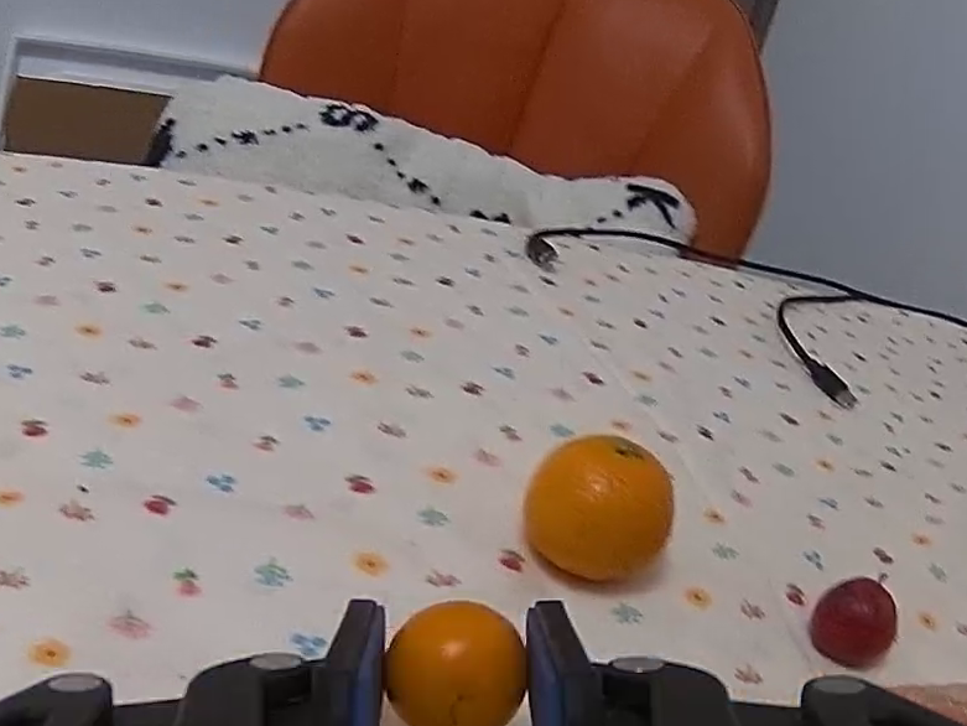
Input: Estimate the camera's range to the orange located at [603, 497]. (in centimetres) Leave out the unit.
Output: 22.5
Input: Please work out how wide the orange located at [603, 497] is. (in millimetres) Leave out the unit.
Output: 38
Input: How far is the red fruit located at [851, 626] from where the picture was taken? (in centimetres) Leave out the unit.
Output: 23.0
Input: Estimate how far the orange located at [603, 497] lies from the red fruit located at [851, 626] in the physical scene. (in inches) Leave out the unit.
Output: 3.2
